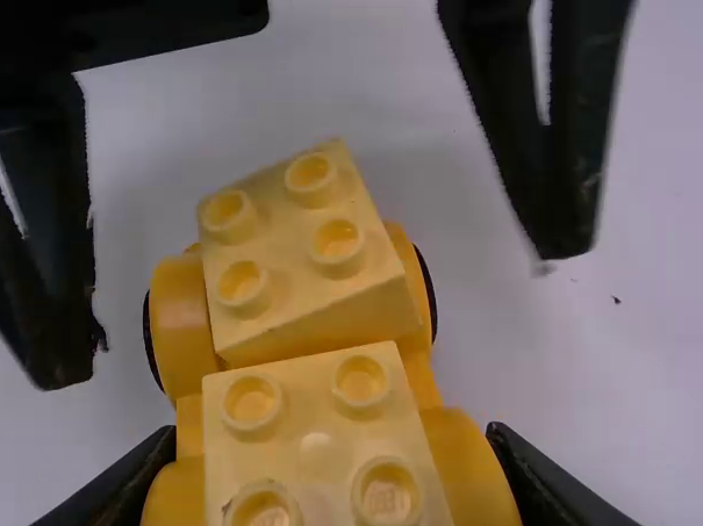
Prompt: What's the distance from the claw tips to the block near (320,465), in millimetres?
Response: 34 millimetres.

